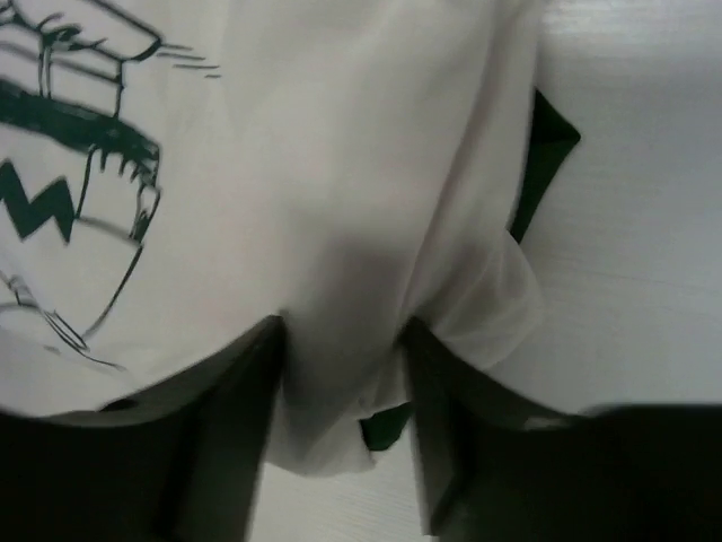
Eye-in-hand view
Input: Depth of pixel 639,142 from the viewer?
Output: 128mm
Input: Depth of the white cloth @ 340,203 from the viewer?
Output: 139mm
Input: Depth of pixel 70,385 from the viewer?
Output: 286mm
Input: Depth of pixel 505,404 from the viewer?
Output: 77mm
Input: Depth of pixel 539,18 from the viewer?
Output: 123mm
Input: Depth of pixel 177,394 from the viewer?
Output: 81mm
